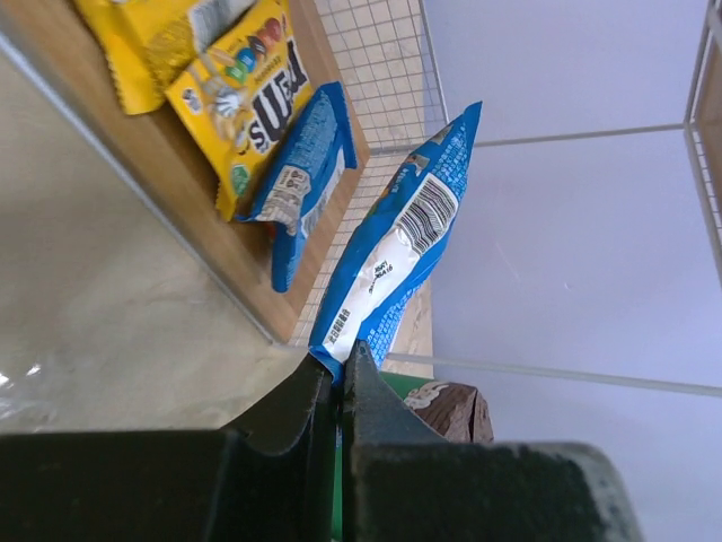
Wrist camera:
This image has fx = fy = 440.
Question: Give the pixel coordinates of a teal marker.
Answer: not found

Question: What's the depth to pixel 43,329 in cm? A rough figure will do. Digits only.
Answer: 16

Question: is there a blue bag here
Answer: yes

Question: depth from camera for pixel 574,308
In cm, please. A rough figure will do. Digits only.
Answer: 56

